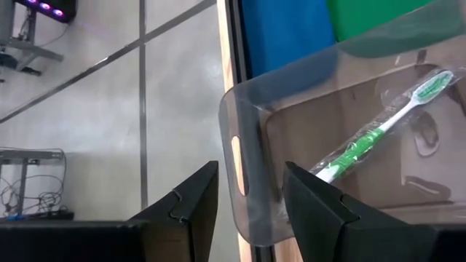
For alignment with the toothbrush at [431, 88], how should the TCP move across and up or down in its own frame?
(A) 6.0 in left, 0.9 in down (B) 6.0 in right, 0.9 in up (C) 6.0 in left, 0.9 in up (D) 6.0 in right, 0.9 in down
=> B
What's the approach-axis offset to the toothbrush at [431, 88] from the fingertips?
(A) 0.9 in (B) 3.9 in (C) 1.4 in (D) 2.4 in
=> B
